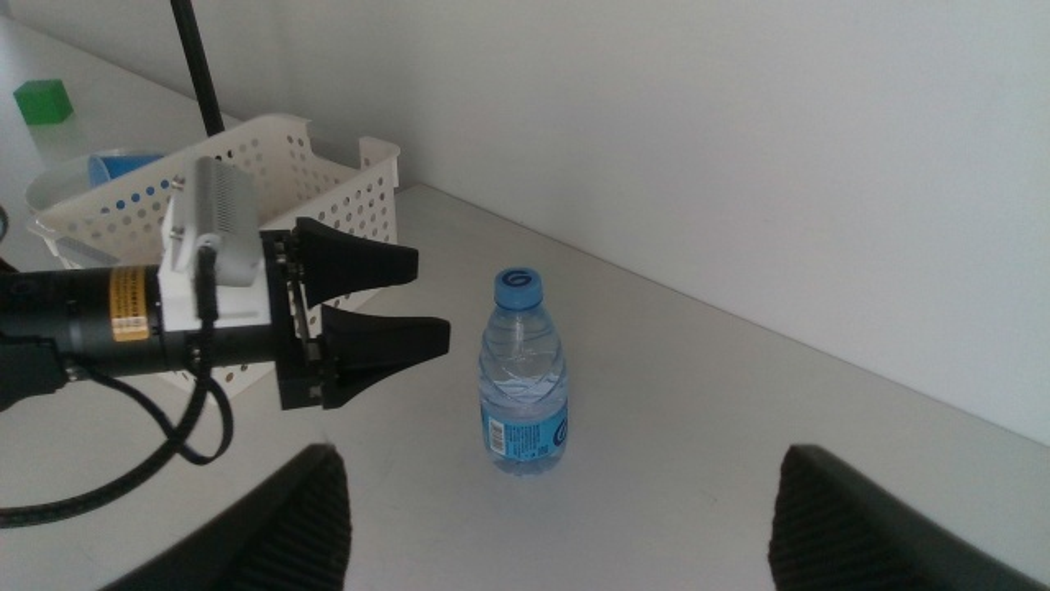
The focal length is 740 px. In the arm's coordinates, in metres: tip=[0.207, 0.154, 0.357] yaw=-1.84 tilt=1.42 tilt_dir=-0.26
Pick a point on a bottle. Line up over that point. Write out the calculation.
Bottle: at (525, 381)
Going straight down, the gripper lands: below the picture
Gap right in the picture: about -0.013 m
Gap up in the picture: about 0.323 m
Picture right, in the arm's axes = (cos(yaw), sin(yaw)) = (cos(-1.84), sin(-1.84)) = (-0.266, -0.964)
Picture up, in the arm's axes = (-sin(yaw), cos(yaw)) = (0.964, -0.266)
Move = gap right * picture right + gap up * picture up = -0.013 * (-0.266, -0.964) + 0.323 * (0.964, -0.266) = (0.315, -0.073) m
Goal = tip + move = (0.207, 0.154) + (0.315, -0.073) = (0.522, 0.081) m
Distance to move = sqrt(0.315^2 + (-0.073)^2) = 0.323 m
Lined up before the move (within 0.02 m)? 0.323 >= 0.02, so no
